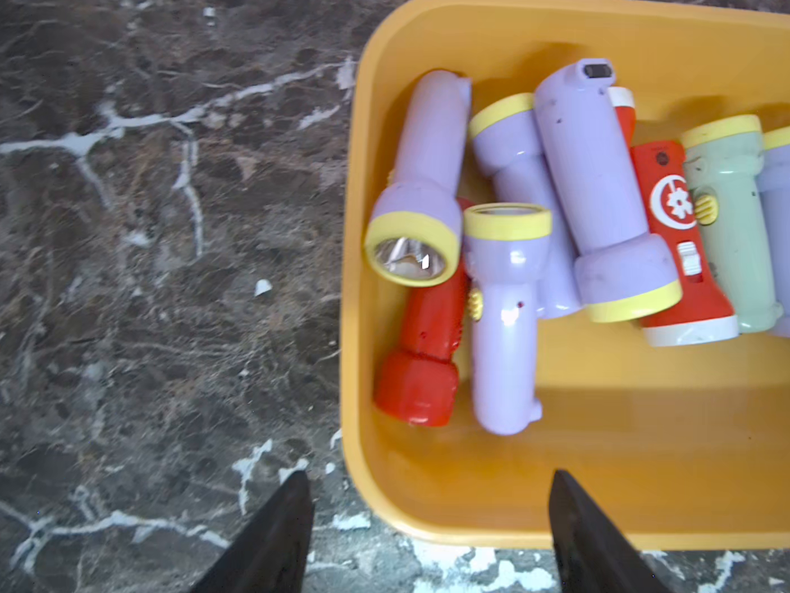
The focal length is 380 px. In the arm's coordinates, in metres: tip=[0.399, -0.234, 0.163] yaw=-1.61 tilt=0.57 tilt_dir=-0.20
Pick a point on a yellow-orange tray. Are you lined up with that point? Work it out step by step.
Yellow-orange tray: pixel (660, 14)
Going straight down, the gripper lands at: (412, 394)
Offset right in the image ≈ 0.124 m
Offset up in the image ≈ 0.180 m
Image right, in the arm's axes = (cos(yaw), sin(yaw)) = (cos(-1.61), sin(-1.61)) = (-0.039, -0.999)
Image up, in the arm's axes = (-sin(yaw), cos(yaw)) = (0.999, -0.039)
Move = offset right × image right + offset up × image up = 0.124 × (-0.039, -0.999) + 0.180 × (0.999, -0.039) = (0.175, -0.131) m
Goal = tip + move = (0.399, -0.234) + (0.175, -0.131) = (0.574, -0.365) m
Length of the move = √(0.175² + (-0.131)²) = 0.219 m
Lined up (within 0.02 m)? 0.219 ≥ 0.02, so no
